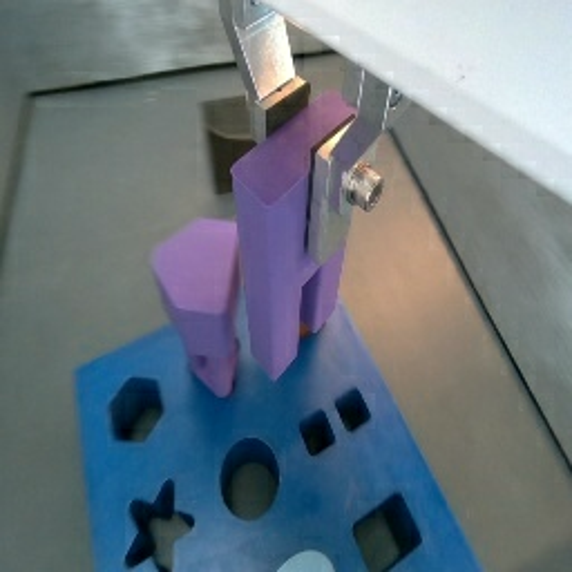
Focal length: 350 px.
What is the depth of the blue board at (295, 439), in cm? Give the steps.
Real span ≈ 24.8 cm
Opposite edges: (83, 439), (412, 439)
Span in the image = 412 - 83 = 329 px
Distance = focal length × real span / span in the image = 350 × 24.8 / 329 = 26.4 cm
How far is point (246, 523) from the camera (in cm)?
23.7
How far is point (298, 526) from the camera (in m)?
0.238
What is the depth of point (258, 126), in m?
0.138
